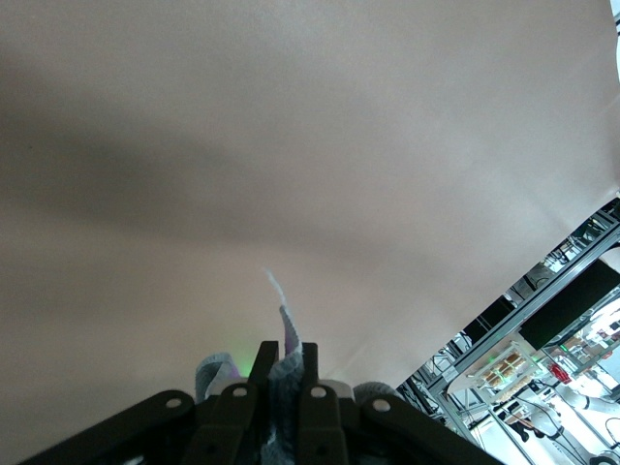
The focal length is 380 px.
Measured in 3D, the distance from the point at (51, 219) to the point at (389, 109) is 40 centimetres.
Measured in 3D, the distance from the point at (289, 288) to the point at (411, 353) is 71 centimetres.
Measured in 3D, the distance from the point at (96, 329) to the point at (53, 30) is 35 centimetres.
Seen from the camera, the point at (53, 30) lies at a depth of 27 centimetres.
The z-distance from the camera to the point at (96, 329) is 48 centimetres.
